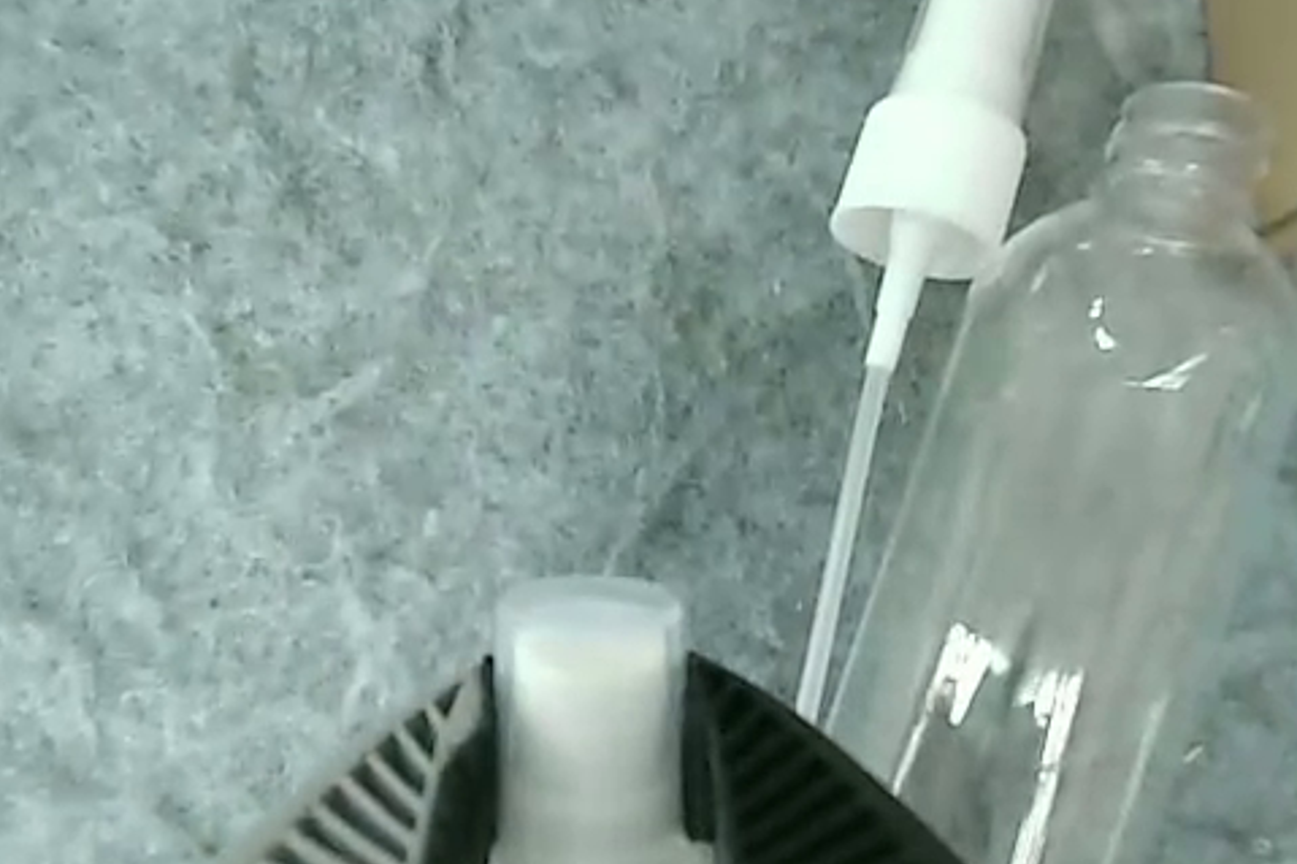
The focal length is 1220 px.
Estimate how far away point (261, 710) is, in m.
0.187
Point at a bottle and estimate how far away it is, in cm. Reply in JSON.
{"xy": [1049, 608], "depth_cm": 17.6}
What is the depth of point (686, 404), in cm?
18.6
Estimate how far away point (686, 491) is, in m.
0.185
